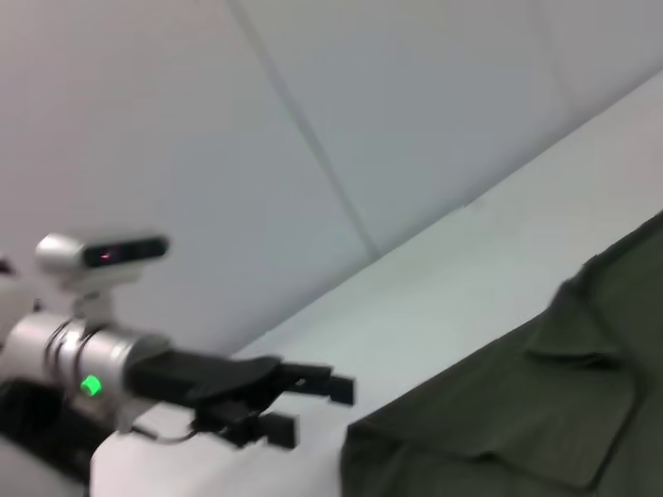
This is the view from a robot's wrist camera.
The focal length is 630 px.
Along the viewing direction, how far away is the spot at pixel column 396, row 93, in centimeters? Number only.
85.5

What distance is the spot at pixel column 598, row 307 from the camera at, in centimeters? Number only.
49.5

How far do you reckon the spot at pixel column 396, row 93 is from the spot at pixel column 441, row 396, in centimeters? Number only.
49.6

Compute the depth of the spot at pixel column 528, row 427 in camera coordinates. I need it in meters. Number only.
0.413

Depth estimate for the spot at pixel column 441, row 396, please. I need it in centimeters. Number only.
48.1

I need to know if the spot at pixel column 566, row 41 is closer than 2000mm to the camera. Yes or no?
Yes.

